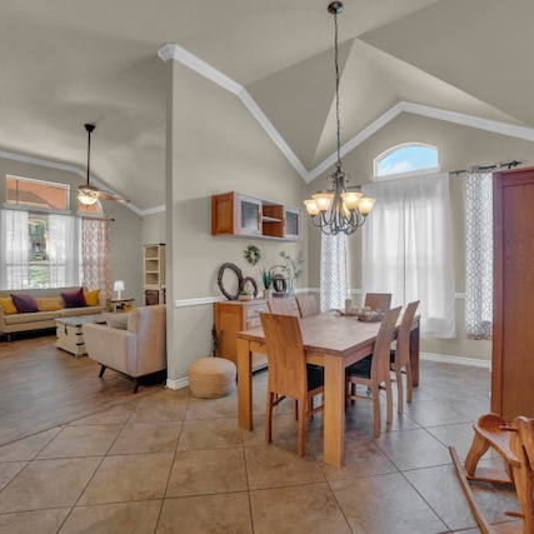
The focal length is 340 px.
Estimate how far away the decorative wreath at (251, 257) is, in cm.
468.8
